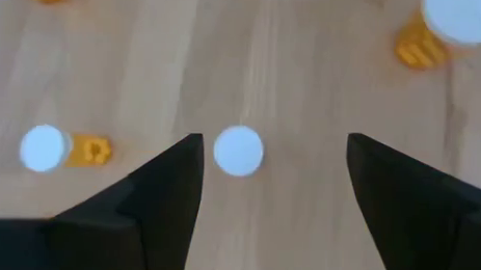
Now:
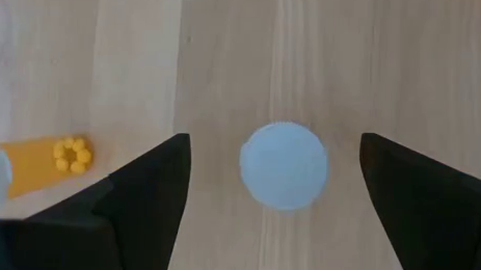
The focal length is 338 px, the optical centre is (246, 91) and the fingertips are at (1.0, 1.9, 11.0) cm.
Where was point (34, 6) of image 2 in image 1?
[84, 45]
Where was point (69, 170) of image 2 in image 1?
[93, 160]
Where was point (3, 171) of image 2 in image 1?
[68, 145]
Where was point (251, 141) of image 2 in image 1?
[219, 140]
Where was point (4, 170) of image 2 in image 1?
[68, 145]
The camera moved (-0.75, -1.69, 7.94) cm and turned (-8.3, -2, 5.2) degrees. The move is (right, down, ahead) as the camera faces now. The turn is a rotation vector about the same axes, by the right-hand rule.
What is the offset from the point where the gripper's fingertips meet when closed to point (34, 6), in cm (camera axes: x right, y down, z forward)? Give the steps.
In image 1: (84, 45)
Lens distortion: small
Without the rotation = (84, 45) rotated by (8.3, 2, -5.2) degrees = (88, 10)
Shift in x = 88 - 34 = 54 px
Pixels from centre = 88 - 246 = -158 px
Depth = (focal length * move right - pixels from centre * move ahead) / shift = (338 * (-0.75) - (-158) * 7.94) / 54 = (-253.5 - (-1254.52)) / 54 = 1001.02 / 54 = 18.5 cm
Right of the camera ~ -11.8 cm
Down from the camera ~ -4.7 cm
Offset = (right, down, depth) - fingertips = (-11.8, -4.7, 18.5) - (1.0, 1.9, 11.0) = (-12.8, -6.6, 7.5) cm
If I closed now, would that point be between the fingertips? no
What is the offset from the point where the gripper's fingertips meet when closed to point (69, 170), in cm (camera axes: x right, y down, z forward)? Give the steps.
In image 1: (93, 160)
Lens distortion: small
Without the rotation = (93, 160) rotated by (8.3, 2, -5.2) degrees = (114, 122)
Shift in y = 122 - 170 = -48 px
Pixels from centre = 122 - 91 = 31 px
Depth = (focal length * move down - pixels from centre * move ahead) / shift = (338 * (-1.69) - 31 * 7.94) / (-48) = (-571.22 - 246.14) / (-48) = -817.36 / (-48) = 17.0 cm
Right of the camera ~ -9.0 cm
Down from the camera ~ 4.1 cm
Offset = (right, down, depth) - fingertips = (-9.0, 4.1, 17.0) - (1.0, 1.9, 11.0) = (-10.0, 2.2, 6.0) cm
If I closed now, would that point be between the fingertips? no
